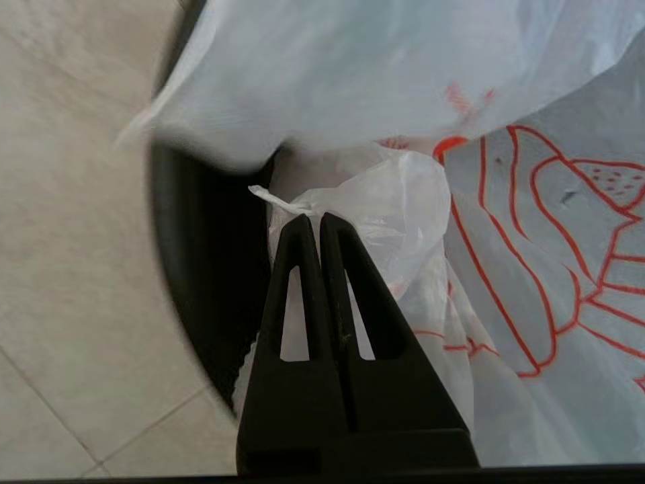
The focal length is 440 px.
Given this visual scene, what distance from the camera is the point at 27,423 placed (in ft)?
1.197

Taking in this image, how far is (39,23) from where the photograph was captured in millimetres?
329

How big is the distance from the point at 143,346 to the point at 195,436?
10.1 cm

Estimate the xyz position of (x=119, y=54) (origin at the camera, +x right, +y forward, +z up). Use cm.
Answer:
(-16.7, 34.7, 15.5)

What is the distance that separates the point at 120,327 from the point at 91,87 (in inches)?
8.20

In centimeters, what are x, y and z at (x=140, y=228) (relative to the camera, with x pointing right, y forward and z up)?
(-16.0, 37.2, 1.2)

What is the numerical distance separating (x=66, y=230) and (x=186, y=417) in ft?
0.665

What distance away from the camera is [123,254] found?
1.216 ft

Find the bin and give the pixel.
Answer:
[199,269]

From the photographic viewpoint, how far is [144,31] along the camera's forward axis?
0.350 meters

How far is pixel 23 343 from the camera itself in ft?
1.175

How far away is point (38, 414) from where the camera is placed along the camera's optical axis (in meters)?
0.367

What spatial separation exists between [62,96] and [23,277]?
15.7 cm

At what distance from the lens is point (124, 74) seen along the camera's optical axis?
35.0 centimetres

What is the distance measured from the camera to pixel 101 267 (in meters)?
0.367
